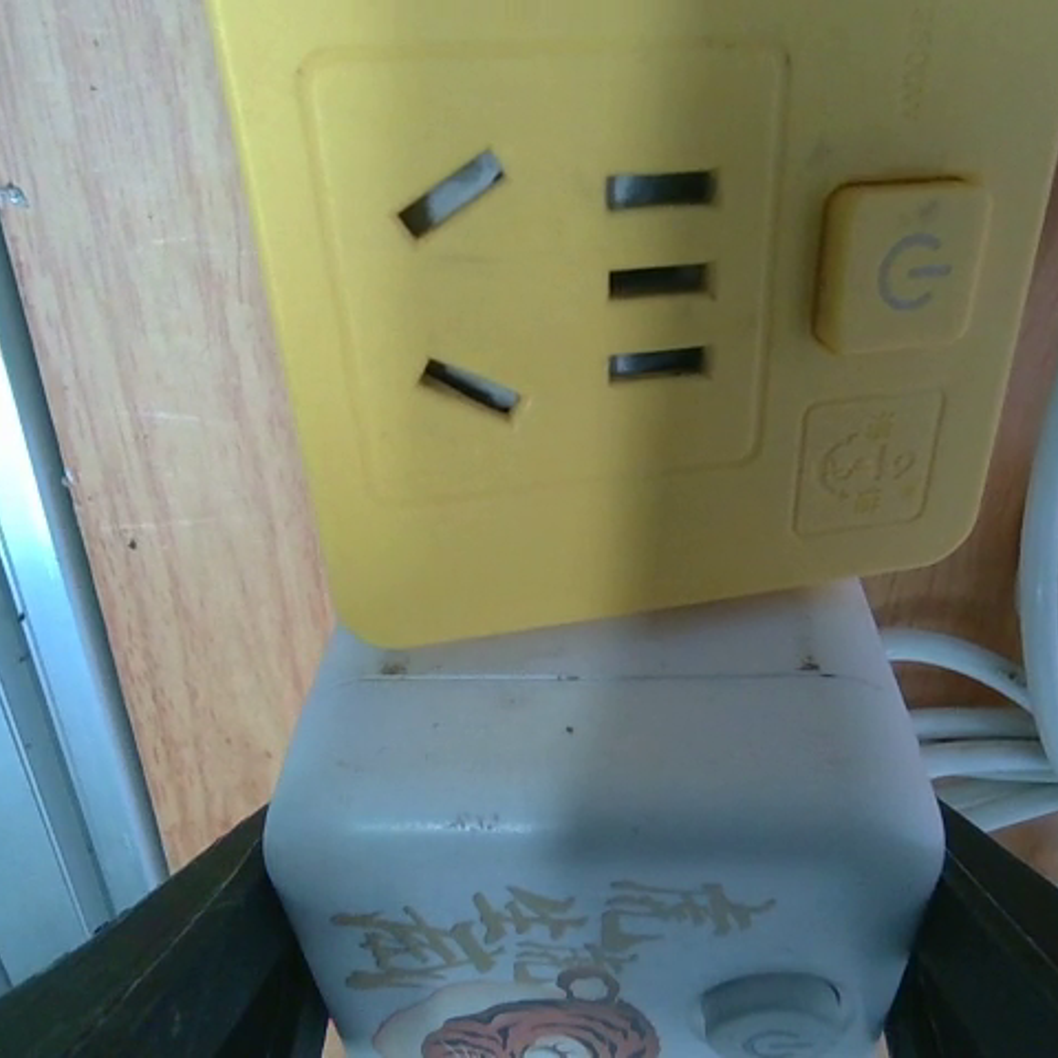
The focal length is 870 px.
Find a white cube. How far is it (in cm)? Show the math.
Position in the image: (602, 849)
Edges: (267, 819), (940, 819)
Apparent size = 940 - 267 = 673 px
True size ≈ 5.4 cm
Distance = focal length * true size / apparent size = 870 * 5.4 / 673 = 7.0 cm
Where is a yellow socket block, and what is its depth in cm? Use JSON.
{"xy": [602, 287], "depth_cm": 6.1}
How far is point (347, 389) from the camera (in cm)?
6.1
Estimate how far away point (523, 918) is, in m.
0.07
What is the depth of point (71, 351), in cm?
14.5
